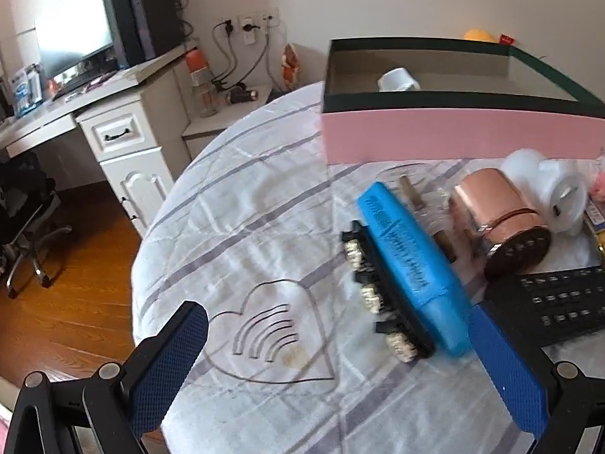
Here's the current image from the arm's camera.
- Placing a thin print of this photo face up on a lightbox and looking down, which side would the blue case at (x=420, y=269) appear on: right or left?
= right
- If this picture were projected onto a screen, which side would the copper cup at (x=508, y=237) be on for the audience in front: right or left?
= right
- If the image centre were the origin and the x-axis pointed left, would the copper cup at (x=508, y=237)'s x value be positive or negative?
= negative
